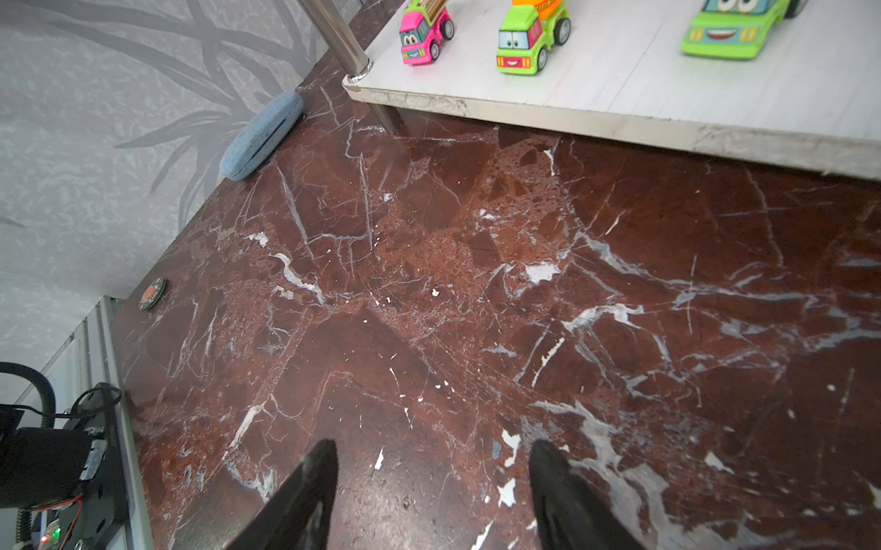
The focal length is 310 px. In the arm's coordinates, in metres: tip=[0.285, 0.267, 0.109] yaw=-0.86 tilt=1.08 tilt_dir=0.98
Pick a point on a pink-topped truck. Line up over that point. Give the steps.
Pink-topped truck: at (426, 25)
Going straight down, the gripper lands at: (505, 464)
Error right in the picture: about 0.001 m
Error up in the picture: about 0.276 m
Picture right, in the arm's axes = (cos(yaw), sin(yaw)) = (cos(-0.86), sin(-0.86)) = (0.652, -0.758)
Picture up, in the arm's axes = (-sin(yaw), cos(yaw)) = (0.758, 0.652)
Move = error right * picture right + error up * picture up = 0.001 * (0.652, -0.758) + 0.276 * (0.758, 0.652) = (0.210, 0.179) m
Target = tip + move = (0.285, 0.267) + (0.210, 0.179) = (0.495, 0.446) m
Length of the move = sqrt(0.210^2 + 0.179^2) = 0.276 m
Lined up already (within 0.02 m)? 0.276 >= 0.02, so no
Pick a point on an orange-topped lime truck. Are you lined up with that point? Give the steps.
Orange-topped lime truck: at (537, 25)
Going straight down, the gripper lands at: (505, 464)
Error right in the picture: about 0.071 m
Error up in the picture: about 0.202 m
Picture right, in the arm's axes = (cos(yaw), sin(yaw)) = (cos(-0.86), sin(-0.86)) = (0.652, -0.758)
Picture up, in the arm's axes = (-sin(yaw), cos(yaw)) = (0.758, 0.652)
Move = error right * picture right + error up * picture up = 0.071 * (0.652, -0.758) + 0.202 * (0.758, 0.652) = (0.199, 0.078) m
Target = tip + move = (0.285, 0.267) + (0.199, 0.078) = (0.484, 0.345) m
Length of the move = sqrt(0.199^2 + 0.078^2) = 0.214 m
Lined up (within 0.02 m)? 0.214 >= 0.02, so no
